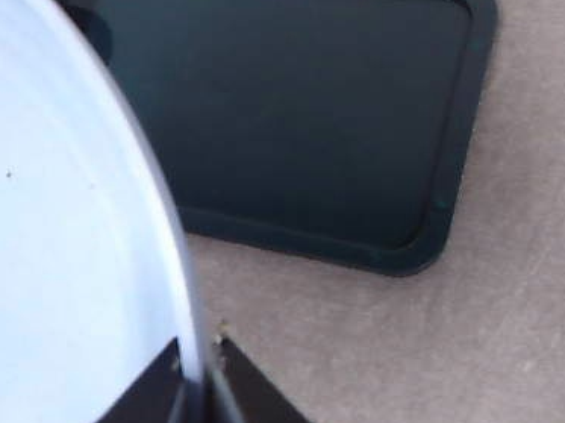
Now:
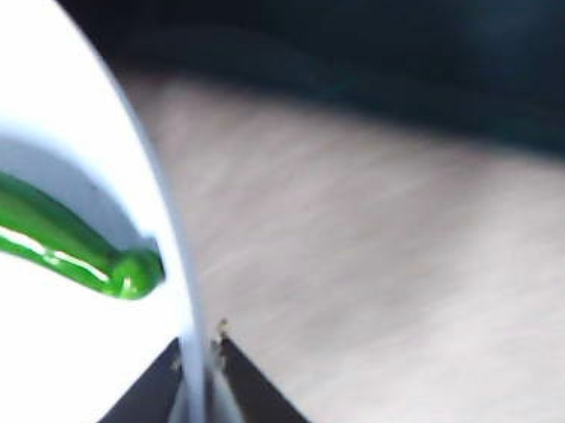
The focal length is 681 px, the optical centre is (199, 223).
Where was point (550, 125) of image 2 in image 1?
[277, 233]
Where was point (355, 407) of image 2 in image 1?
hidden
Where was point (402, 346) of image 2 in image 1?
hidden
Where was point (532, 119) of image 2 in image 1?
[269, 230]
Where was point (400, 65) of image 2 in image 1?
[209, 203]
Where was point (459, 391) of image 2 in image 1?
hidden
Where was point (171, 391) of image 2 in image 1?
on the gripper
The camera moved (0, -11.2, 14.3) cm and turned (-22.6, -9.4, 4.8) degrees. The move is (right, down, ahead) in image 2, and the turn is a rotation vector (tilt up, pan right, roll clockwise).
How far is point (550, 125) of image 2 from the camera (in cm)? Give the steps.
In image 1: (277, 233)
Lens distortion: small
With the camera's turn undone = (277, 233) rotated by (22.6, 9.4, -4.8) degrees = (394, -67)
Disparity in y = -67 − 125 = -192 px
Pixels from centre = -67 − 223 = -290 px
Depth = (focal length × move down − pixels from centre × move ahead) / disparity = (681 × (-11.2) − (-290) × 14.3) / (-192) = (-7627.2 − (-4147)) / (-192) = -3480.2 / (-192) = 18.1 cm
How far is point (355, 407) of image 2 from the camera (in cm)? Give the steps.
In image 1: hidden, so can't triangulate
Estimated depth ≈ 21.3 cm
